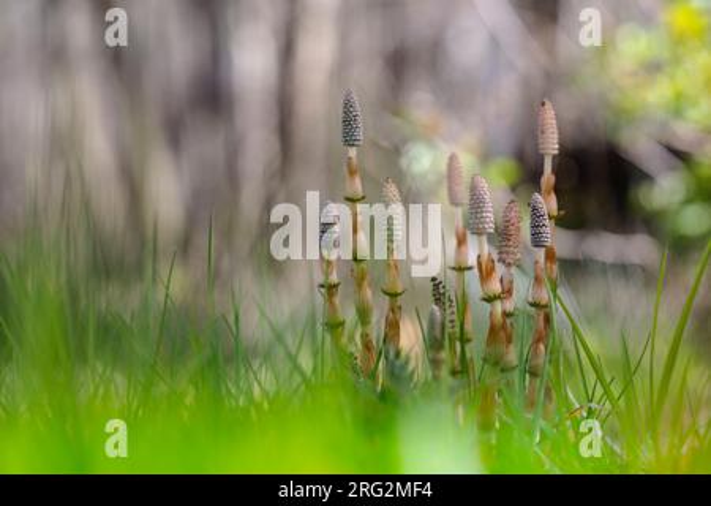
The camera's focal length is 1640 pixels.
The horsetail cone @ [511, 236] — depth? Roughly 72.9 cm.
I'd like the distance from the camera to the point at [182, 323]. Roughly 78.4 cm.
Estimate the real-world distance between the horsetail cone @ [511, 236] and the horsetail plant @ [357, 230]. Roughly 7.3 cm.
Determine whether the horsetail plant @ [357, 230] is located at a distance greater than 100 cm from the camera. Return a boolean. False
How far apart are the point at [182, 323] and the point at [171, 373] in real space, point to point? Roughly 3.9 cm.
